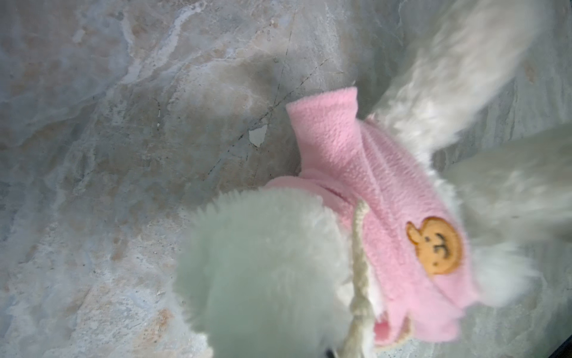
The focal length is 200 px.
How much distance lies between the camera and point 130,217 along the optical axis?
15.4 centimetres

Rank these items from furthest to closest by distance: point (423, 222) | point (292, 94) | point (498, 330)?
point (498, 330), point (292, 94), point (423, 222)

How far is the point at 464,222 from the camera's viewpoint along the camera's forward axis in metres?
0.127

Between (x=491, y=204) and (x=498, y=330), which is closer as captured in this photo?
(x=491, y=204)

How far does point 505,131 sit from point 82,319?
49.7 centimetres

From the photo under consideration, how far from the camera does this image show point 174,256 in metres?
0.162

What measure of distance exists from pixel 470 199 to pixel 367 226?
86mm

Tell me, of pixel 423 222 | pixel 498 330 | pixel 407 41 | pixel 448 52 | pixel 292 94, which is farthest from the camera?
pixel 498 330

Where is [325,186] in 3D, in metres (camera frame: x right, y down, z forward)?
(0.024, 0.001, 0.111)

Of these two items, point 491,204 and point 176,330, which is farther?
point 176,330

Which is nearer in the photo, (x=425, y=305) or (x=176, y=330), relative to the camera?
(x=425, y=305)

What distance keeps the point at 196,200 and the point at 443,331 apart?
0.188 metres

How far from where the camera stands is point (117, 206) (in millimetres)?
152

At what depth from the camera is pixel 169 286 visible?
0.161m

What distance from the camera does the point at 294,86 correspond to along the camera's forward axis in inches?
7.51

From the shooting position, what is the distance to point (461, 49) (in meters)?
0.130

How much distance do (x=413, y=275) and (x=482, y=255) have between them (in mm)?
50

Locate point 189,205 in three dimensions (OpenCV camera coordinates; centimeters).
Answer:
(-7.6, 1.7, 16.6)

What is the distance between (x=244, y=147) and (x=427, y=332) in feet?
0.576

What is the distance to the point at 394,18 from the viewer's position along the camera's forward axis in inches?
8.78

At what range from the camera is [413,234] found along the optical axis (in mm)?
105

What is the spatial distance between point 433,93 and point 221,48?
169 mm

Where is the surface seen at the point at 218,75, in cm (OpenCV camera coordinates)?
(-5.4, -8.7, 17.2)
